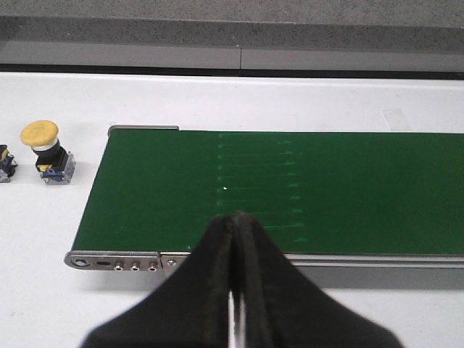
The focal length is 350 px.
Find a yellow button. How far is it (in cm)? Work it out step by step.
Position in the image: (39, 133)
Edge pixels: (21, 133), (57, 133)
Size in pixels = 57 - 21 = 36 px
Actual size ≈ 3.7 cm
Depth = focal length · actual size / size in pixels = 350 · 3.7 / 36 = 36.0 cm
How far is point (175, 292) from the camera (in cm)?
7.2
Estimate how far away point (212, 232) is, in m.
0.10
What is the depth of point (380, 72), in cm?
58.4
